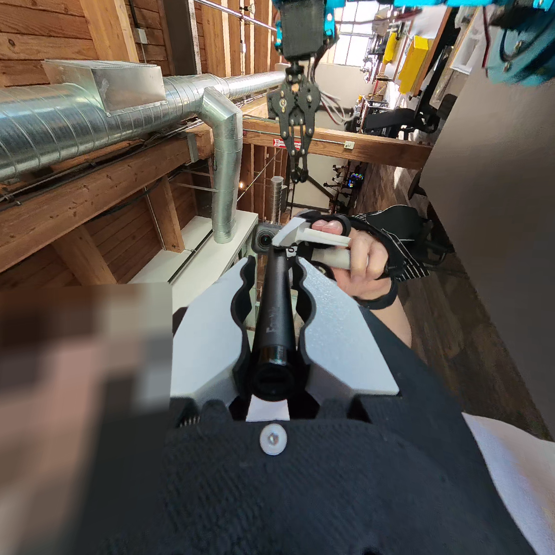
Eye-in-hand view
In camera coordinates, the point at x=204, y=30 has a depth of 331.9 centimetres.
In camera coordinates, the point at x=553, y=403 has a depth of 18.4 centimetres.
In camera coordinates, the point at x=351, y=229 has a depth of 27.2 centimetres.
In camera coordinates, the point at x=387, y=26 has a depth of 328.7 centimetres.
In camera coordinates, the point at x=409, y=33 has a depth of 242.1 centimetres.
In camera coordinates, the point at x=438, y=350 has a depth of 206.4 centimetres.
